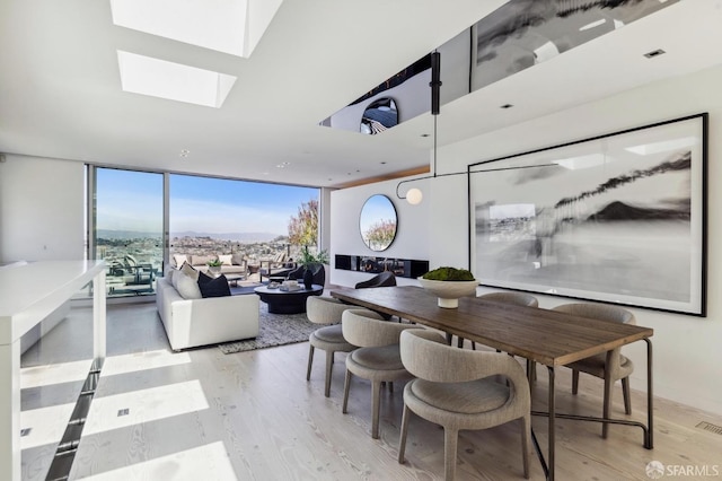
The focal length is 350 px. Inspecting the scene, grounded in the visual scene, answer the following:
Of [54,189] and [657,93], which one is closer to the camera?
[657,93]

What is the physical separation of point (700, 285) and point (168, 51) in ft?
15.0

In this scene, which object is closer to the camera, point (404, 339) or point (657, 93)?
point (404, 339)

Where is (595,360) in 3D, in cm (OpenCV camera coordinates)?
(170, 87, 254)

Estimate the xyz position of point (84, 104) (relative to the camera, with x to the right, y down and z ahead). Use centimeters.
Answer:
(-287, -141, 363)

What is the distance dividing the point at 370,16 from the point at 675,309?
132 inches

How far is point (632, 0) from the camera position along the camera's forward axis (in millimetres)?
2203

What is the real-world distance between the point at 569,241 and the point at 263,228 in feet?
26.8

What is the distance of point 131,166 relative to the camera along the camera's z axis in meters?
7.00

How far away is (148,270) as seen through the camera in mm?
7367

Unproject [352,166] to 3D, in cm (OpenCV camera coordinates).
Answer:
(-17, -147, 696)

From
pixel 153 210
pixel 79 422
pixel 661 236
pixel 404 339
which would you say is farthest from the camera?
pixel 153 210

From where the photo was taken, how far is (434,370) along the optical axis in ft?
5.96

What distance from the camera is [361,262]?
8.02 m

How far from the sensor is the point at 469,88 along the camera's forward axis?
3.30 meters

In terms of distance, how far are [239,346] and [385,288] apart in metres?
1.94

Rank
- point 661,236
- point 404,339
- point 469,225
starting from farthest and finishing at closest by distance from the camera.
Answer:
point 469,225 > point 661,236 > point 404,339

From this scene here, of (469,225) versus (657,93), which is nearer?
(657,93)

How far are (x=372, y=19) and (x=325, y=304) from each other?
2.12 m

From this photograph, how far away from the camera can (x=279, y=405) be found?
9.20 ft

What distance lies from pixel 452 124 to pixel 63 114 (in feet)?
14.7

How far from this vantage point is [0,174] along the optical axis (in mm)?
5855

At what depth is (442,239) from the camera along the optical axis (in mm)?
5227
